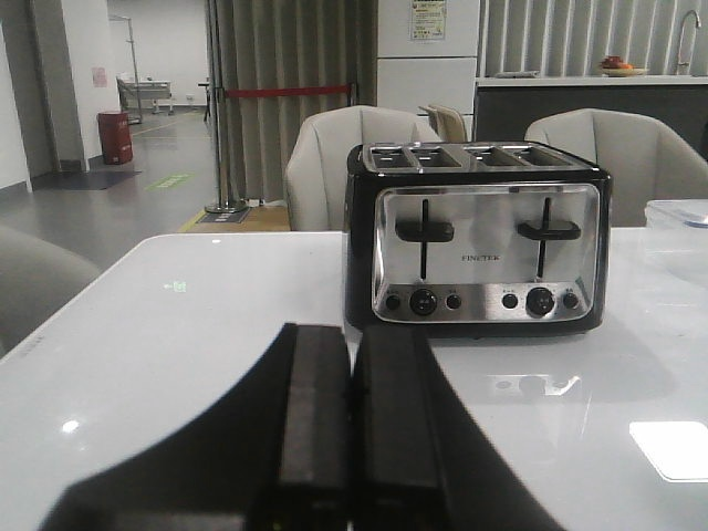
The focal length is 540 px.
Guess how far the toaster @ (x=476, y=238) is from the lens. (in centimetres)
around 52.2 cm
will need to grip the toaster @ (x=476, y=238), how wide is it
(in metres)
around 0.252 m
